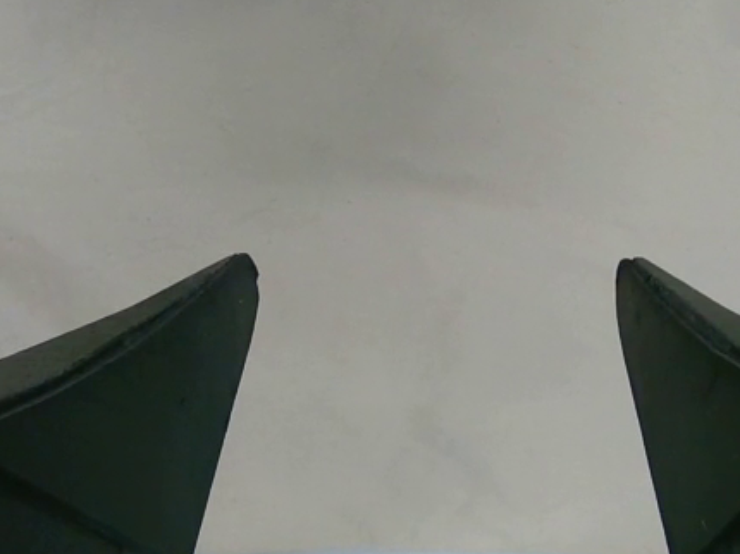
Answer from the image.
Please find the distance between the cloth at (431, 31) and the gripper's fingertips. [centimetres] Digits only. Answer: 11.5
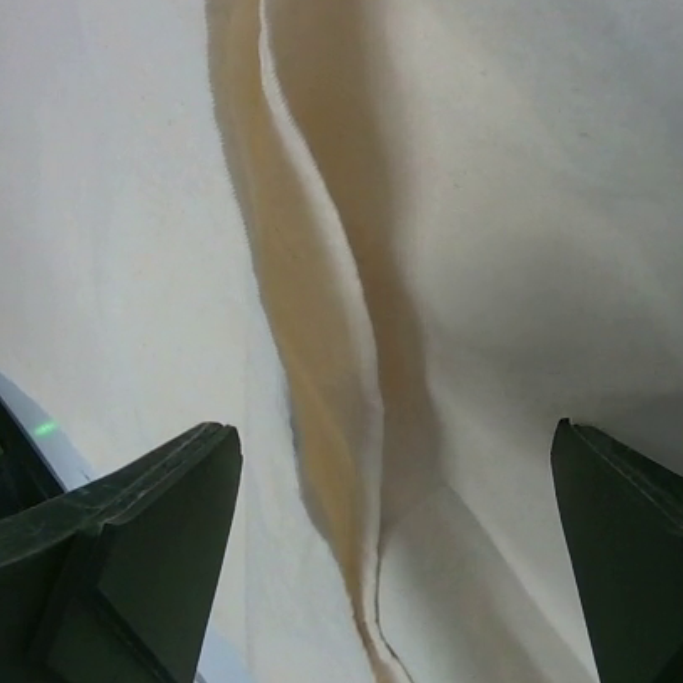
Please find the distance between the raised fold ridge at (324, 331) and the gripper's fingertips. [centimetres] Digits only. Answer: 3.7
